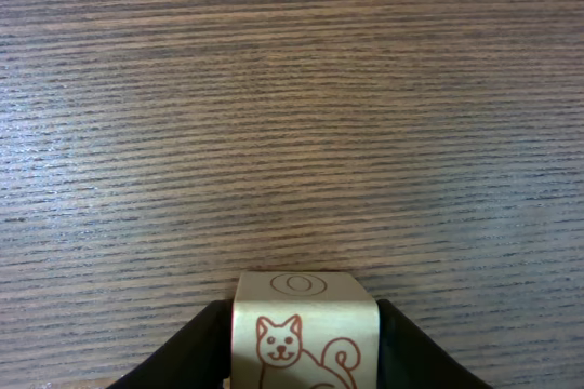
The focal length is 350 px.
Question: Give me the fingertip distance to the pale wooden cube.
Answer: 0.024 m.

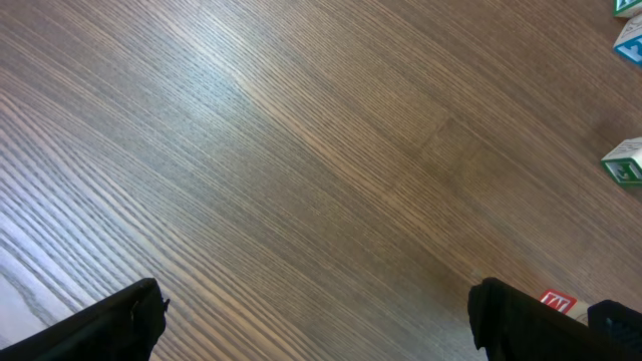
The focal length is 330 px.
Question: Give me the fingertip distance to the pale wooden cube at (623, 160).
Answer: 0.313 m.

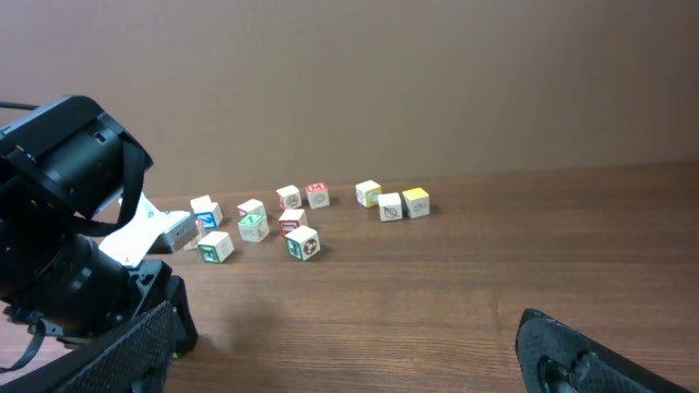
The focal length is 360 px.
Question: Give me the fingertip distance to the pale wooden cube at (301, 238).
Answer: 0.352 m.

